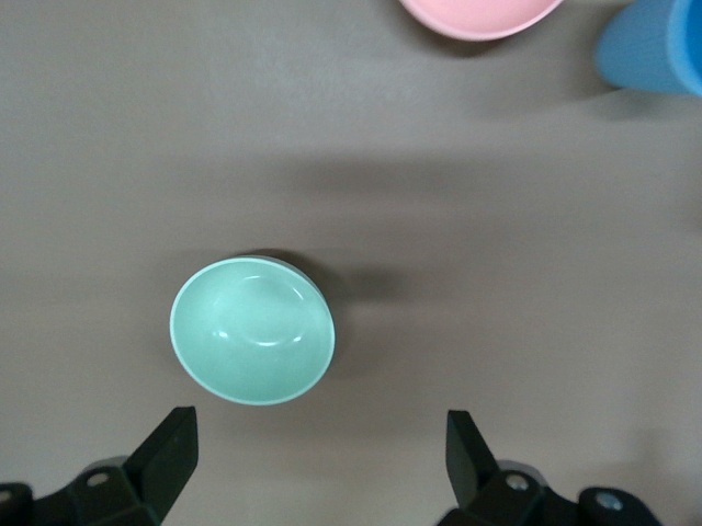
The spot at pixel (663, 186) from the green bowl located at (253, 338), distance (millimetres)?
~380 mm
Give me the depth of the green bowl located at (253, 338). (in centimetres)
~39.5 cm
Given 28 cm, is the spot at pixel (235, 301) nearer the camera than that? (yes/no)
no
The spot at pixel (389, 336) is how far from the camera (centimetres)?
~40.4 cm
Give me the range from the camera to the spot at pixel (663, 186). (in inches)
~13.9 in
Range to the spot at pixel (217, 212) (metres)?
~0.366 m
